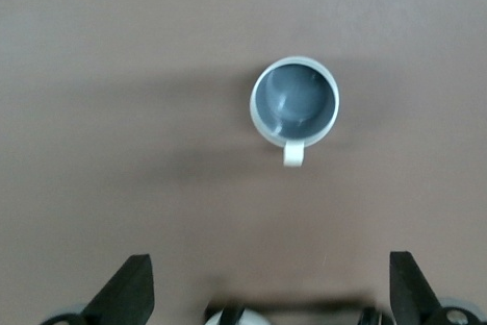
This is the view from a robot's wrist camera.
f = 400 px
- the cup at (293, 103) vertical alignment error from the gripper's centerline, hand camera: 0.036 m up
- left/right shift for the cup at (293, 103): 0.009 m to the right
- remaining stroke from the gripper tips to the cup at (293, 103): 0.305 m
